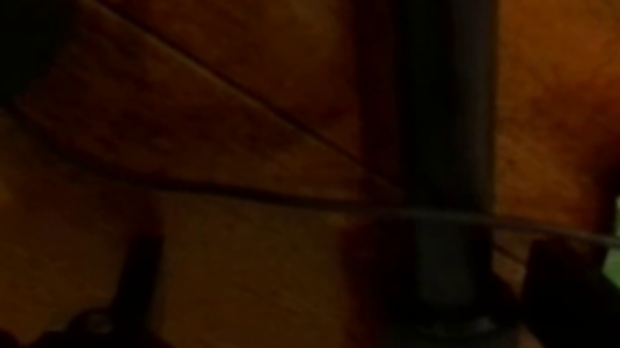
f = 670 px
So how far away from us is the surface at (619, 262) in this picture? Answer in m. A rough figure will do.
0.19 m
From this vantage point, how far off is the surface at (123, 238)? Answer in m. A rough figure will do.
0.16 m
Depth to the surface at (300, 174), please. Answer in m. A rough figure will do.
0.16 m
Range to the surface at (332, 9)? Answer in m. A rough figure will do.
0.15 m
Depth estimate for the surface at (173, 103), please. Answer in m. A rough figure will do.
0.15 m
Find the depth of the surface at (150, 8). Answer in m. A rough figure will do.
0.14 m
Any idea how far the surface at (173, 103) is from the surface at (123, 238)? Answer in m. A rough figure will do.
0.04 m
